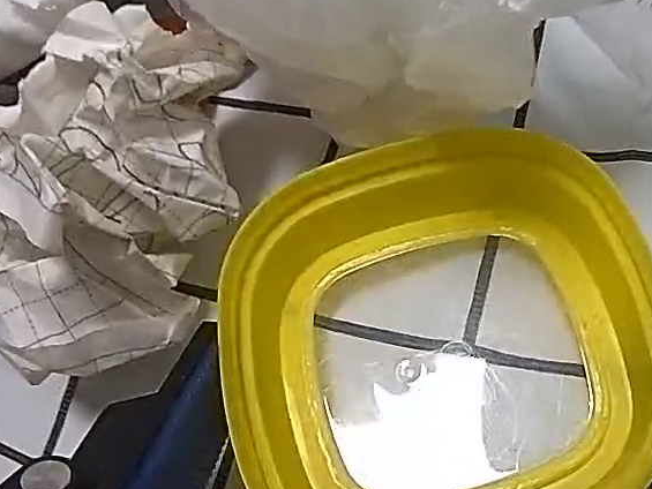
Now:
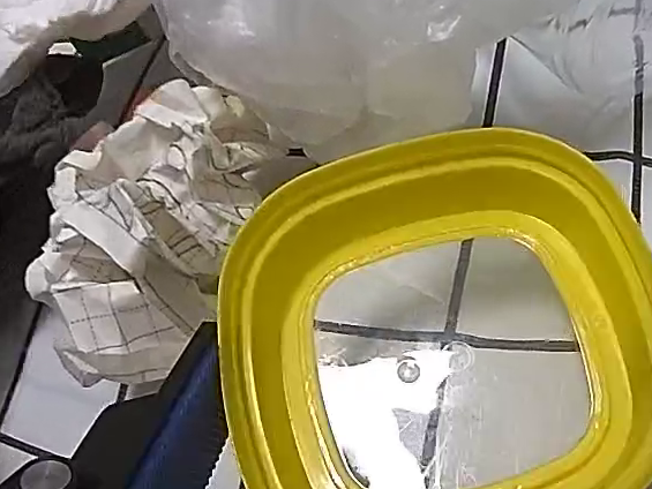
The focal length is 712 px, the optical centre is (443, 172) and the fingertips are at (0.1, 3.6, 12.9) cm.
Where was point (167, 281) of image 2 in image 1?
[100, 247]
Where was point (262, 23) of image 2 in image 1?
out of view
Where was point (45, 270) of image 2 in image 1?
out of view
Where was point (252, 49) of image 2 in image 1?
out of view
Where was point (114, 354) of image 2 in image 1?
[57, 344]
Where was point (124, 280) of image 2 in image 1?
[47, 257]
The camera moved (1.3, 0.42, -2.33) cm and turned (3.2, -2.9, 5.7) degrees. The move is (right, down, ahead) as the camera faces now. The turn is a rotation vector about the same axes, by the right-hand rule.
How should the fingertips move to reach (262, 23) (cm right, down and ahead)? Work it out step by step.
Same point in image 1: out of view, so can't triangulate
Depth by eye ≈ 13.3 cm
Right of the camera ≈ -3.5 cm
Down from the camera ≈ -2.9 cm
Offset = (right, down, depth) − fingertips = (-3.5, -2.9, 13.3) − (0.1, 3.6, 12.9) = (-3.6, -6.5, 0.4) cm
Between the fingers? no
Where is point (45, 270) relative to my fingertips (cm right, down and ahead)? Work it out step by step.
Same point in image 1: out of view, so can't triangulate
Depth by eye ≈ 13.4 cm
Right of the camera ≈ -8.5 cm
Down from the camera ≈ 2.1 cm
Offset = (right, down, depth) − fingertips = (-8.5, 2.1, 13.4) − (0.1, 3.6, 12.9) = (-8.6, -1.5, 0.5) cm
Between the fingers? no
